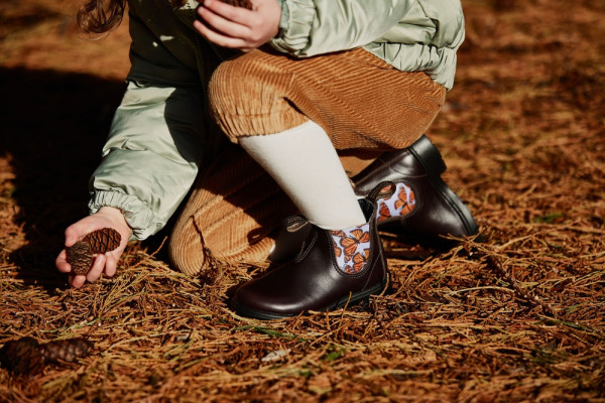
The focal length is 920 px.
Tell me how far it is between the pine cone in hand at [92, 248] and the brown leather chelsea boot at [321, 273]. (in millimetres) Reply in plain English. -> roughly 292 millimeters
What's the range from the camera to point [574, 179]? (in millimetres) Reply in plain English. -> 1588 millimeters, roughly.
How far does the white knit sock at [309, 174] sit from the pine cone at [66, 350]? (in millimetres) Reply in plain English. -> I get 360 millimeters.
Which lies at a shorter distance from the camera: the pine cone at [66, 350] or the jacket sleeve at [151, 139]? Reply in plain English. -> The pine cone is closer.
